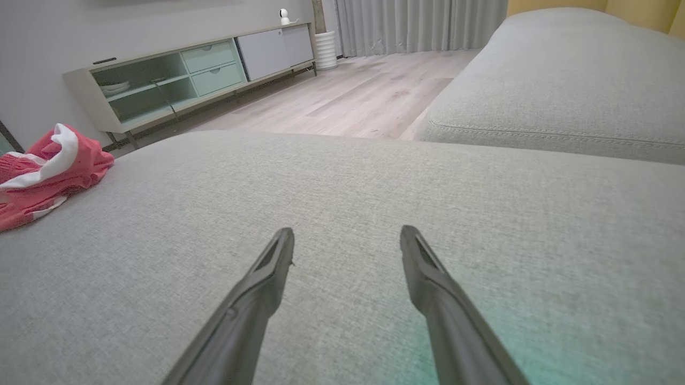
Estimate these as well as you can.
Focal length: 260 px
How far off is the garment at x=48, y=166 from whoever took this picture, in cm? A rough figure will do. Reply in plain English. Its depth is about 26 centimetres.
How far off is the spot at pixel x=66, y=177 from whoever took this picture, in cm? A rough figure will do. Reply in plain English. Its depth is about 29 centimetres.
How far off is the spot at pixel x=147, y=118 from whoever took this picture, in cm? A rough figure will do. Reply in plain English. Its depth is about 162 centimetres.
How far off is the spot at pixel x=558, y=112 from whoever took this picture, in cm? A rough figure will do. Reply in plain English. Its depth is about 36 centimetres.
